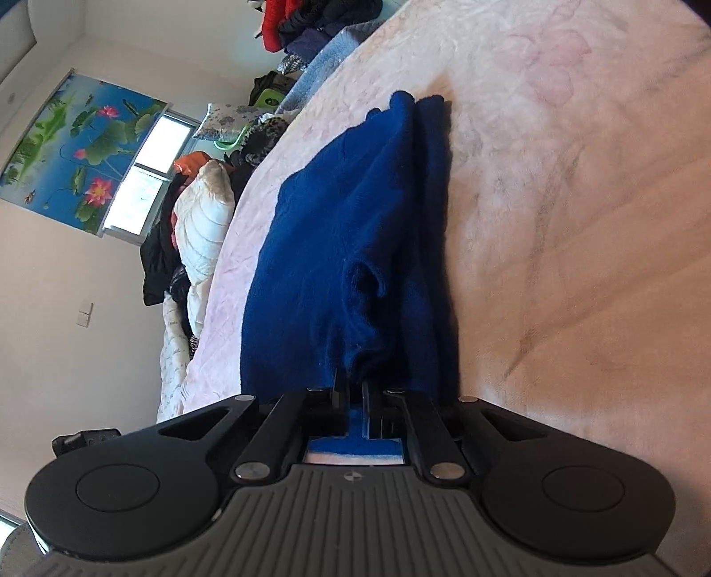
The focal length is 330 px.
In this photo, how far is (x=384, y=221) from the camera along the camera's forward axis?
171 millimetres

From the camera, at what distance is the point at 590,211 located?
104 millimetres

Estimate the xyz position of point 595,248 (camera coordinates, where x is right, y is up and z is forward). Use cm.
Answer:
(9.2, 1.9, 10.0)

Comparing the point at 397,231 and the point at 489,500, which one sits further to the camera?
the point at 397,231

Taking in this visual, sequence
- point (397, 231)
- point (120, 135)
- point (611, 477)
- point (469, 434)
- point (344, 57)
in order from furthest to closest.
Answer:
point (120, 135)
point (344, 57)
point (397, 231)
point (469, 434)
point (611, 477)

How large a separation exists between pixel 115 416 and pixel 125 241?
1.179 meters

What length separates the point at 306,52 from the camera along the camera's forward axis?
1216 millimetres

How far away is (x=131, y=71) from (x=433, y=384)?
3.124 meters

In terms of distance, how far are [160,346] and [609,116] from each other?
2346 mm

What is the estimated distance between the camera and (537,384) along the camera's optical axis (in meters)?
0.107

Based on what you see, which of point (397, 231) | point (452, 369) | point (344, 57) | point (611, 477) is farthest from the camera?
point (344, 57)

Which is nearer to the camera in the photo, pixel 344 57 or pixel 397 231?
pixel 397 231

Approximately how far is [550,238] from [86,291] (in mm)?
2385

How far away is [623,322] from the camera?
0.085 m

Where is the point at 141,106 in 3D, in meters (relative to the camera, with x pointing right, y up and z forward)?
(-1.646, 1.496, 1.863)

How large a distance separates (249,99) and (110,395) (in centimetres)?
257.6

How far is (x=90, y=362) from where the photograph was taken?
5.338 feet

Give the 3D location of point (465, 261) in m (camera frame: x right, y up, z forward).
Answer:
(0.055, 0.018, 0.153)

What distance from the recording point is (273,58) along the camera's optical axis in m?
2.005

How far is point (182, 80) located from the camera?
2050mm

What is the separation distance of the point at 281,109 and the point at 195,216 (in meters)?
0.420

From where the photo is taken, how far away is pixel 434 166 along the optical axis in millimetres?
182

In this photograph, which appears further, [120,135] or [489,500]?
[120,135]
